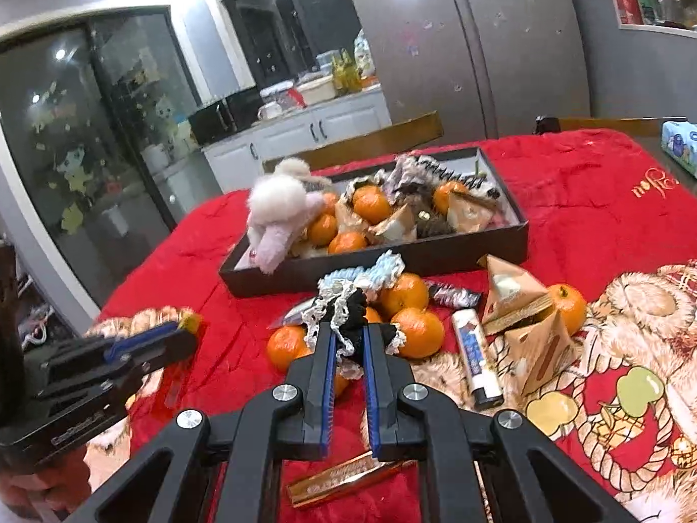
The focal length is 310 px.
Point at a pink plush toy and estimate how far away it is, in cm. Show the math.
Position in the image: (280, 206)
Opposite edges: (249, 196), (299, 235)
Apparent span = sqrt((299 - 249)^2 + (235 - 196)^2) = 63 px
True span ≈ 6.2 cm
Depth = focal length * true span / apparent span = 310 * 6.2 / 63 = 30.5 cm
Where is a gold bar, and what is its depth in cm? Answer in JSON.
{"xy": [362, 471], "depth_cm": 14.2}
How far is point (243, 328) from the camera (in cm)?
29.4
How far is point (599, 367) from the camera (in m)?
0.141
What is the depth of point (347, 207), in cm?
33.0
